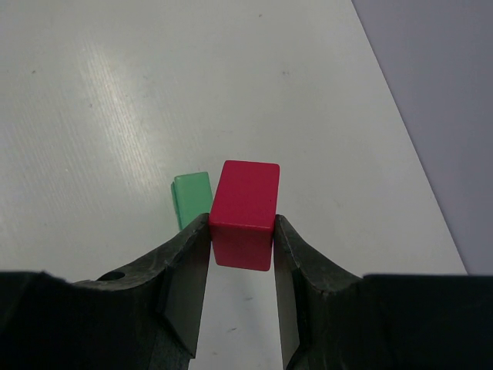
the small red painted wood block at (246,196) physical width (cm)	2.8
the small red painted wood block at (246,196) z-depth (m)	0.140
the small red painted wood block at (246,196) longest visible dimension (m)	0.054
